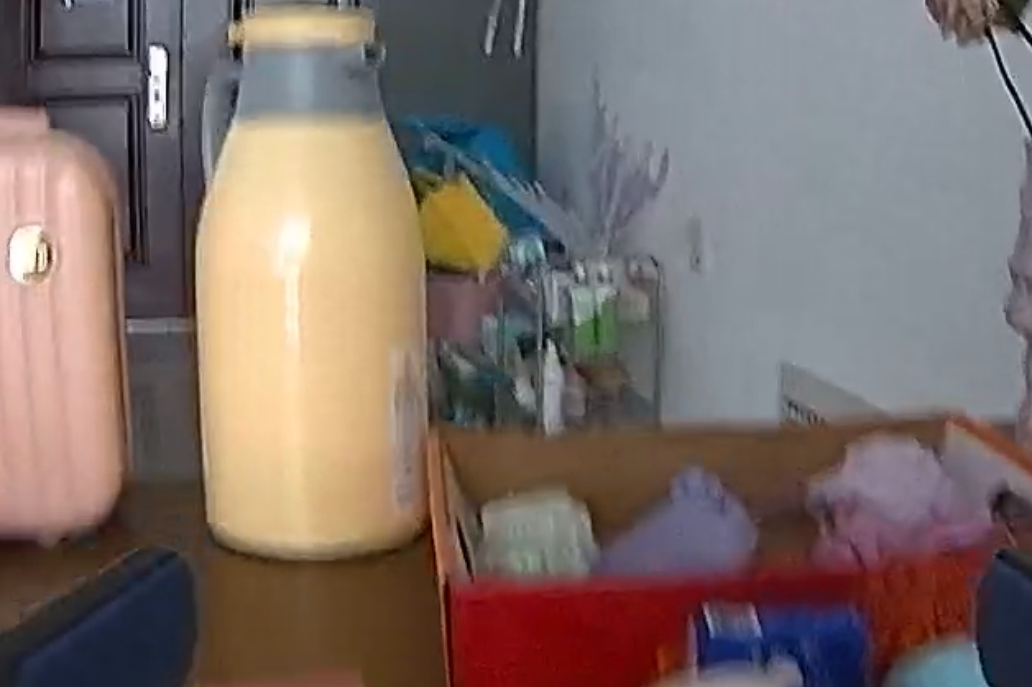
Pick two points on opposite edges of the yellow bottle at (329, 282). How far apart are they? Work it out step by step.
Real size ~ 13.6 cm
Endpoints: (194, 284), (424, 281)
Size in pixels = sqrt((424 - 194)**2 + (284 - 281)**2) = 230 px
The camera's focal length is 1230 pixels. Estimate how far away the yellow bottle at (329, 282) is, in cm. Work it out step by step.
Distance from the camera = focal length * real size / size in pixels = 1230 * 13.6 / 230 = 72.7 cm
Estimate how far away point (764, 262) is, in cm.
199.8
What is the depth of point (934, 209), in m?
1.493
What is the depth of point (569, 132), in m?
3.111
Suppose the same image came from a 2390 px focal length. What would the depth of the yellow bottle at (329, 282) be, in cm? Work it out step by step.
Distance from the camera = focal length * real size / size in pixels = 2390 * 13.6 / 230 = 141.3 cm
